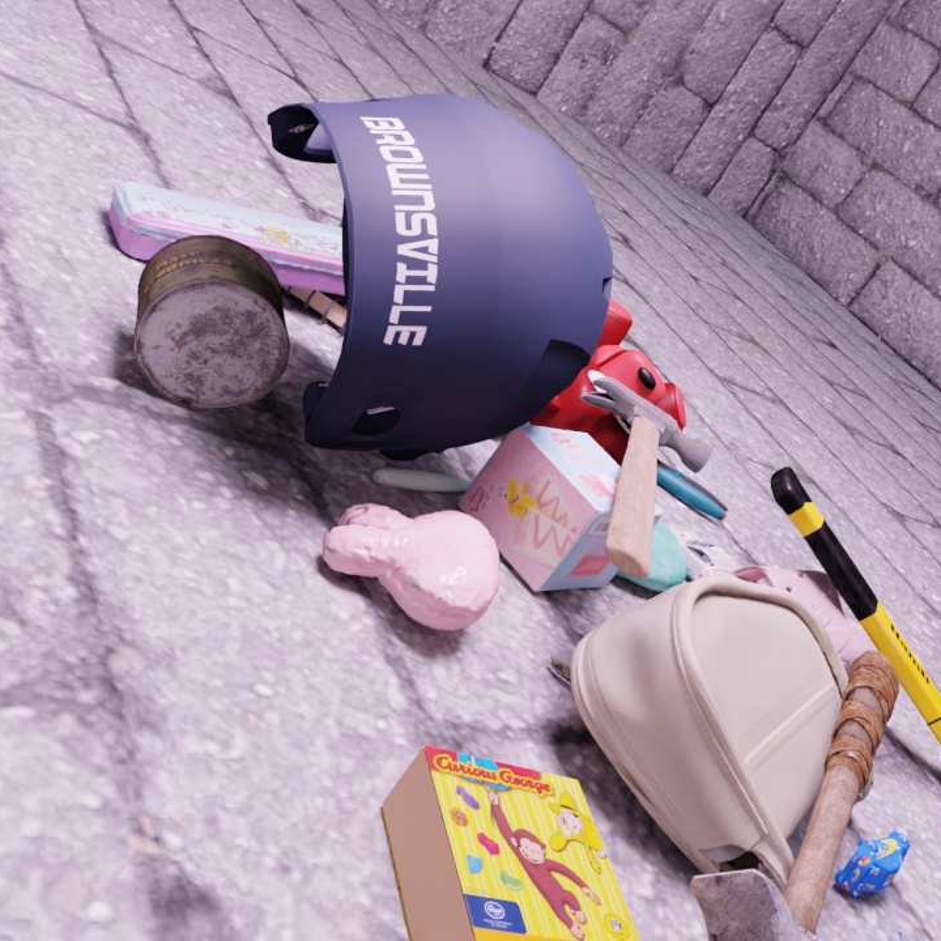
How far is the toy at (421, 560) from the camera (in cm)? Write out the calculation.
Edge pixels: (322, 559), (500, 559)
Actual size across the view ≈ 10.6 cm
Size in pixels = 500 - 322 = 178 px
Focal length ≈ 1200 px
Depth = focal length × actual size / size in pixels = 1200 × 10.6 / 178 = 71.5 cm
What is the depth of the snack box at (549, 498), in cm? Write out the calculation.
Edge pixels: (539, 425), (539, 592)
Actual size across the view ≈ 12.0 cm
Size in pixels = 592 - 425 = 167 px
Depth = focal length × actual size / size in pixels = 1200 × 12.0 / 167 = 86.2 cm
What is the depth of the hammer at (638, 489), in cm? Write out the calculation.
Edge pixels: (641, 396), (641, 582)
Actual size across the view ≈ 13.3 cm
Size in pixels = 582 - 396 = 186 px
Depth = focal length × actual size / size in pixels = 1200 × 13.3 / 186 = 85.8 cm
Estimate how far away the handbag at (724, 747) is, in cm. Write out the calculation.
Edge pixels: (706, 577), (706, 874)
Actual size across the view ≈ 18.4 cm
Size in pixels = 874 - 577 = 297 px
Depth = focal length × actual size / size in pixels = 1200 × 18.4 / 297 = 74.3 cm
